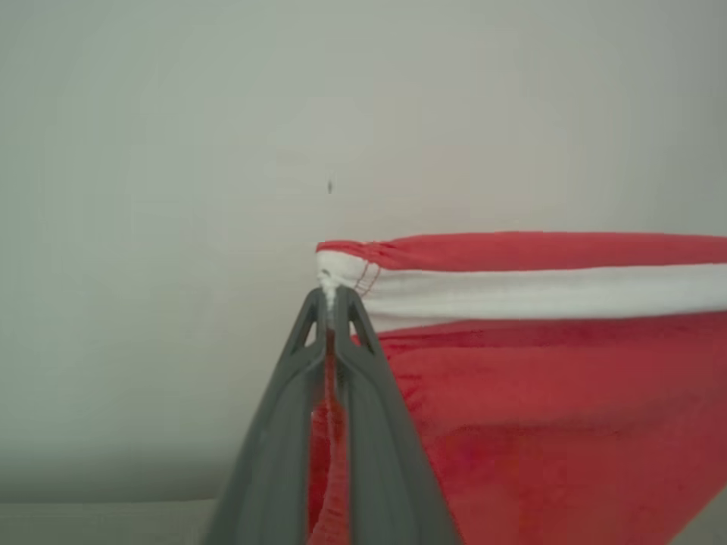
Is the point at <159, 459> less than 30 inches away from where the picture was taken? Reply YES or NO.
YES
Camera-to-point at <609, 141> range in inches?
12.0 inches
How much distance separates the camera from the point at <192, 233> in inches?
9.4 inches
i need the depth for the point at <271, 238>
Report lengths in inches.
10.1 inches
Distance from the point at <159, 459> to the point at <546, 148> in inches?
17.0 inches
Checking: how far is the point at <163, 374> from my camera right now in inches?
11.0 inches
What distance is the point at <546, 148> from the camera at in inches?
11.5 inches
